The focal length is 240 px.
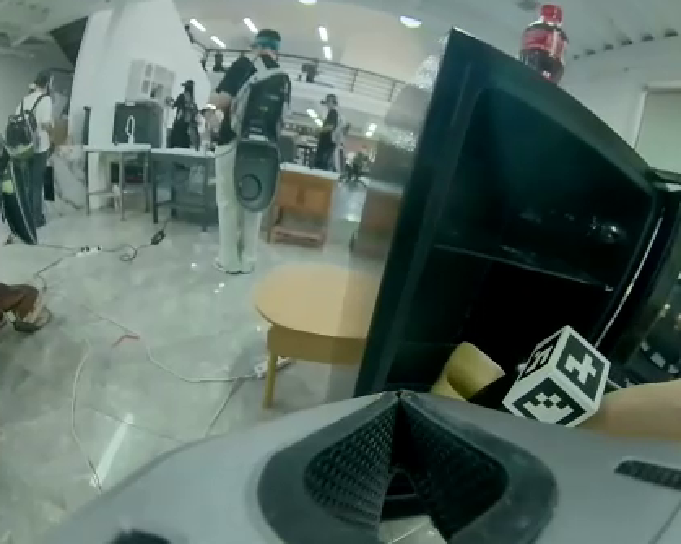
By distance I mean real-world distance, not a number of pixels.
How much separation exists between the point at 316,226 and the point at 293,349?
1.794 meters

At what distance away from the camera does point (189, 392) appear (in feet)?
2.990

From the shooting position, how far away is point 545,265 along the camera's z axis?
232mm

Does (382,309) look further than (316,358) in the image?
No

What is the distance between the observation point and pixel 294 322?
0.726 m

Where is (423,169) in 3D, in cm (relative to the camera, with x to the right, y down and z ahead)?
(6.0, -7.7, 16.7)

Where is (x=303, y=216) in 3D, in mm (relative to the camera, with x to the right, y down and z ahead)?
(-364, -527, 2355)

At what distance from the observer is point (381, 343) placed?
9.16 inches

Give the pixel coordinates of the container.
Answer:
(465, 369)

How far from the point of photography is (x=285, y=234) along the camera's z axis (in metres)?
2.419

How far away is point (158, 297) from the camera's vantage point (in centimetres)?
142.3

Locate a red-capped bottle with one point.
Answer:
[545, 38]

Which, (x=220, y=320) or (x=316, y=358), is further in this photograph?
(x=220, y=320)

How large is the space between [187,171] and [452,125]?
9.604ft

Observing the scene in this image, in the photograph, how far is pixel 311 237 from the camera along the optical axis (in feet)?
7.899

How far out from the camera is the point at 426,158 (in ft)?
0.537

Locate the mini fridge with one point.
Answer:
[512, 231]

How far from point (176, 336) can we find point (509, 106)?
1.495 m

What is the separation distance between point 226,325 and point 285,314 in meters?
0.745

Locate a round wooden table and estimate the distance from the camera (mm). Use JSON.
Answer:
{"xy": [317, 304], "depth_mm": 817}

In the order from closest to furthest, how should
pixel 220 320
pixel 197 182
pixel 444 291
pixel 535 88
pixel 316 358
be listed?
1. pixel 535 88
2. pixel 444 291
3. pixel 316 358
4. pixel 220 320
5. pixel 197 182
